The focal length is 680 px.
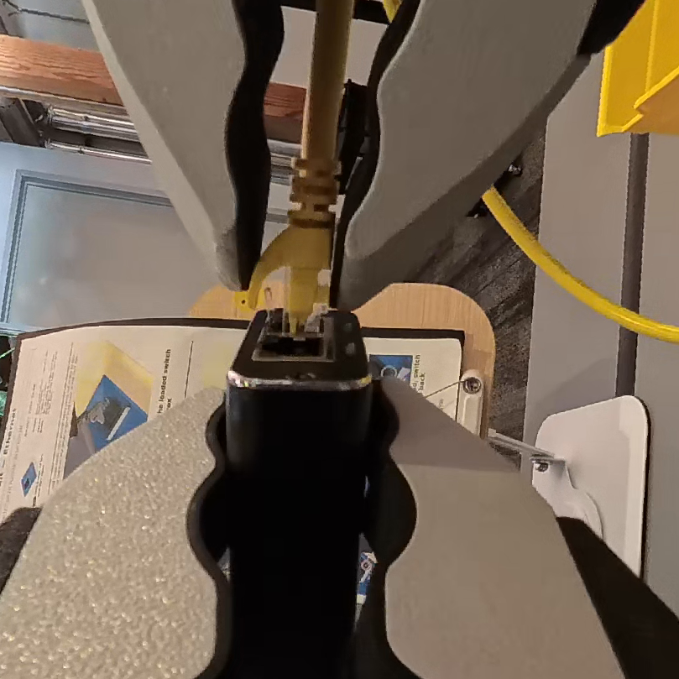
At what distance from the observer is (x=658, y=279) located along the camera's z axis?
52.1 centimetres

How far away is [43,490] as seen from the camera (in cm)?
53.9

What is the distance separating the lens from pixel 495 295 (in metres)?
2.794

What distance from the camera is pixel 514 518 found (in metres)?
0.092

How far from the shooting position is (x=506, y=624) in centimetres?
7.4

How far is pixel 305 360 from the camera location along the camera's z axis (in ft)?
0.336

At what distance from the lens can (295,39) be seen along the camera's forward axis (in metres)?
5.148

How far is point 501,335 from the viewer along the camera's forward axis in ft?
8.736

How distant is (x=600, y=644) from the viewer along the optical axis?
0.238 feet
